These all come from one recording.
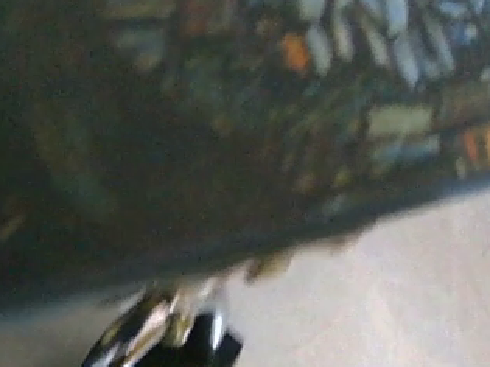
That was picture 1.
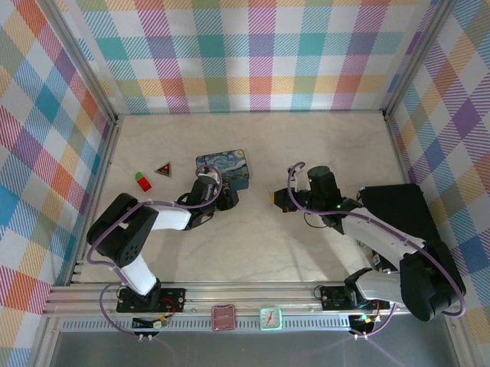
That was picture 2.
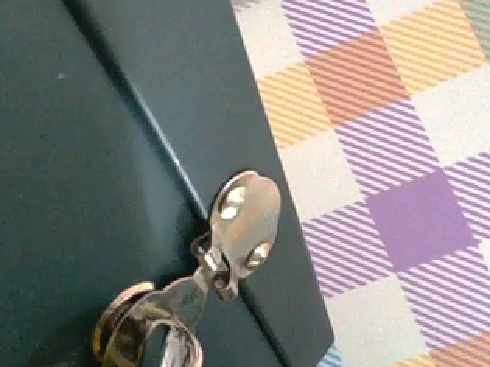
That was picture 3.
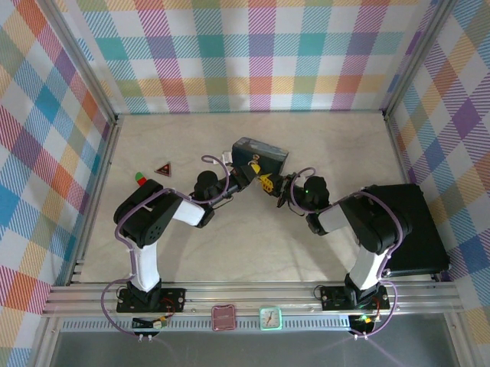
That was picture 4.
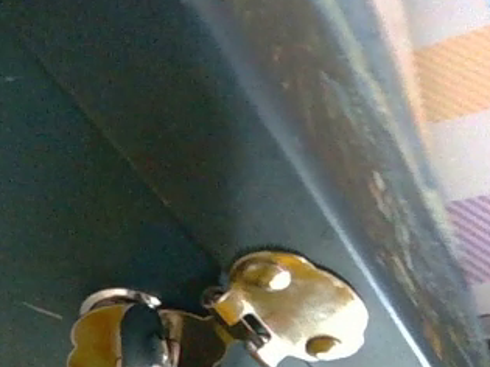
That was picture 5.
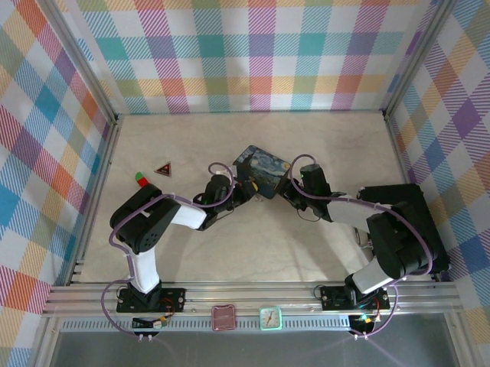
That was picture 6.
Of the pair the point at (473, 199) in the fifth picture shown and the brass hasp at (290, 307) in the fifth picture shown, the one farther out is the point at (473, 199) in the fifth picture shown.
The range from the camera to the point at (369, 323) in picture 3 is 67 cm.
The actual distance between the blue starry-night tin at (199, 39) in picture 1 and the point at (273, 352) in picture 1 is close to 10 cm.
